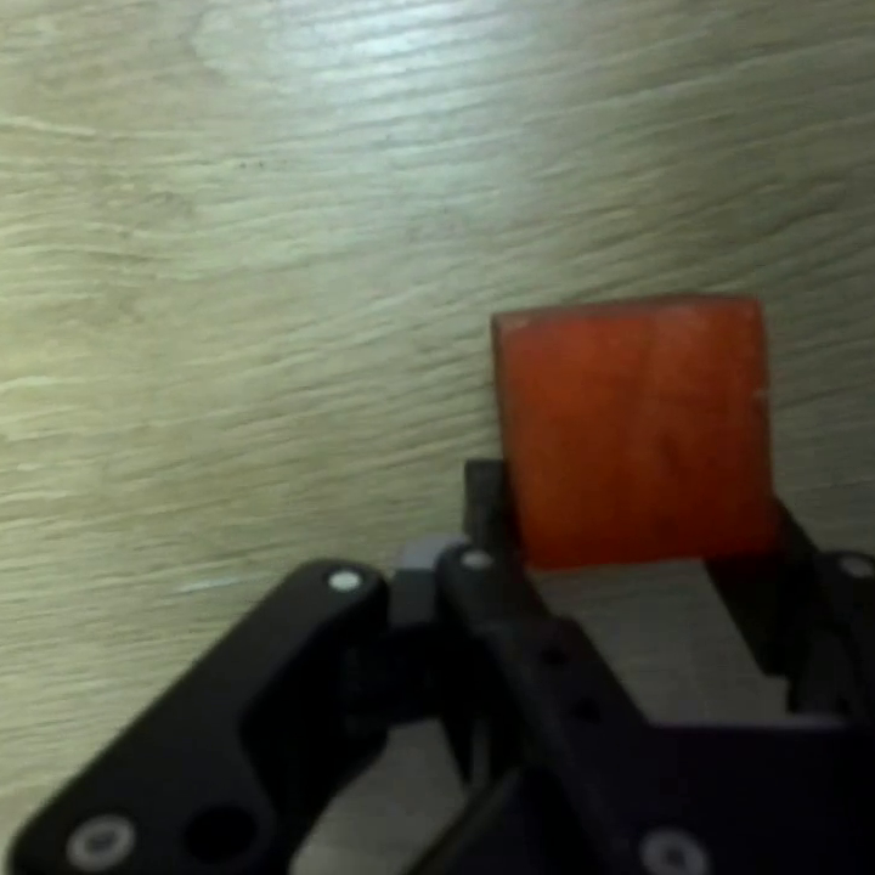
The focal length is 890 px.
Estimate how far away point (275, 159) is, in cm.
18.0
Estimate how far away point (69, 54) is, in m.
0.176
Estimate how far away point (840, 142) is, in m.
0.179
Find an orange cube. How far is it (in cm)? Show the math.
Position in the image: (638, 425)
Edge pixels: (502, 441), (769, 422)
Apparent span = √((769 − 502)² + (441 − 422)²) = 268 px
Real span ≈ 4.1 cm
Depth = focal length × real span ÷ apparent span = 890 × 4.1 ÷ 268 = 13.6 cm
